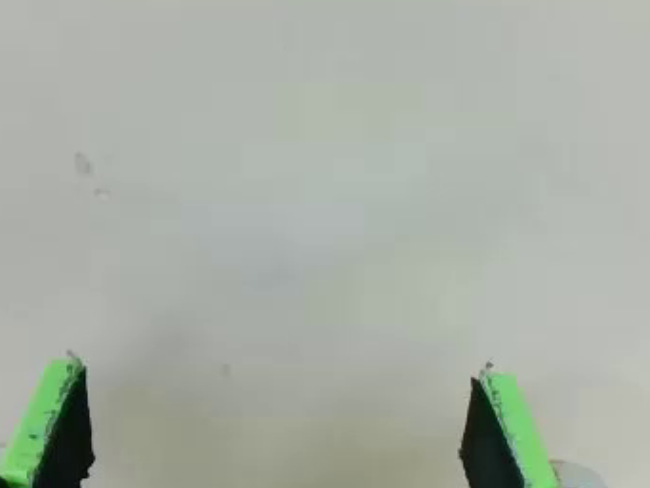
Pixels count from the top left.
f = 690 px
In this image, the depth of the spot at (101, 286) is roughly 240 millimetres.
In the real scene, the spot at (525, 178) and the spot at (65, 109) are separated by 171 millimetres, point to point.
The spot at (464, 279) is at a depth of 238 millimetres.
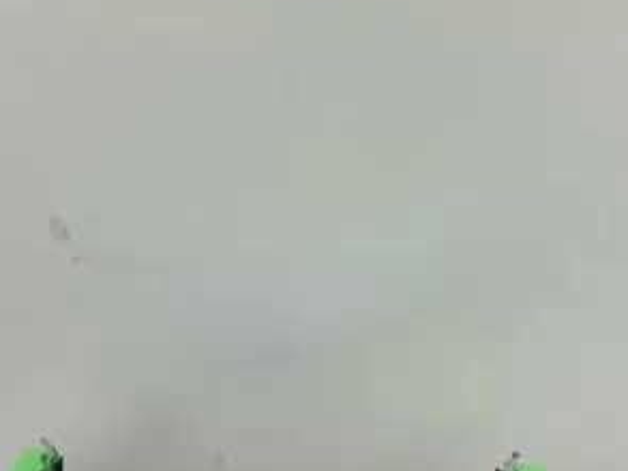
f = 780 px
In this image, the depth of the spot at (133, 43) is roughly 256 millimetres.
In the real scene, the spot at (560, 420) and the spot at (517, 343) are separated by 28 millimetres, point to point.
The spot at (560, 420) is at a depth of 230 millimetres.
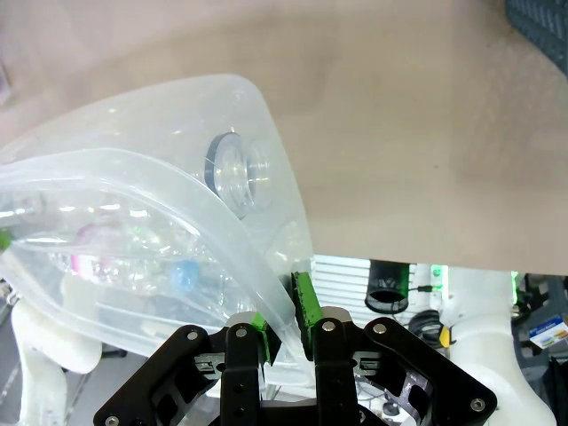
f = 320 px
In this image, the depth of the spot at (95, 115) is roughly 335 millimetres.
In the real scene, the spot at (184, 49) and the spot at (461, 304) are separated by 521 millimetres, point to point.
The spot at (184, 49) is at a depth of 269 millimetres.
